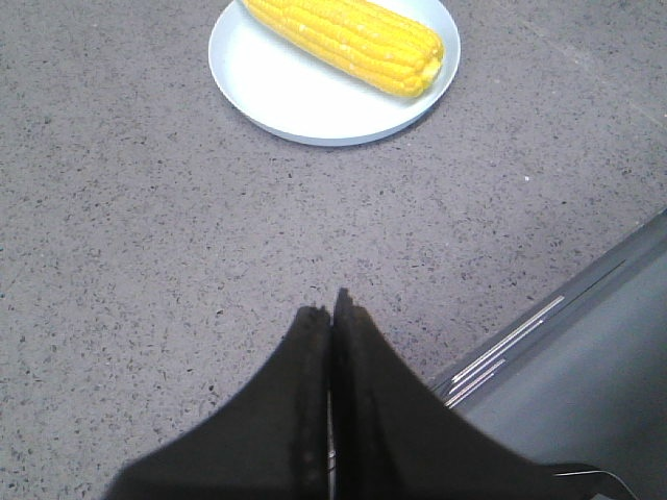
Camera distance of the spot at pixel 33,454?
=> 10.1 inches
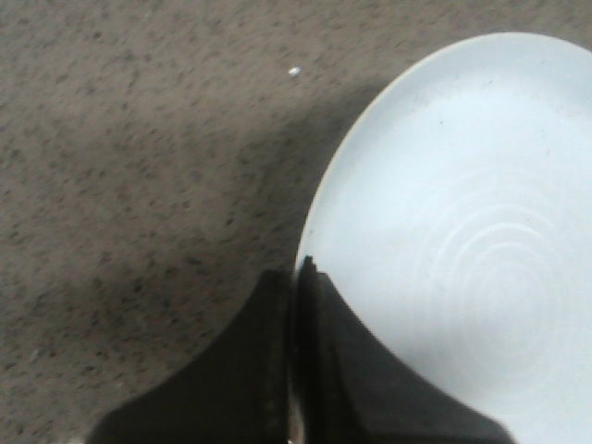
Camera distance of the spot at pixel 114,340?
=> 7.1 inches
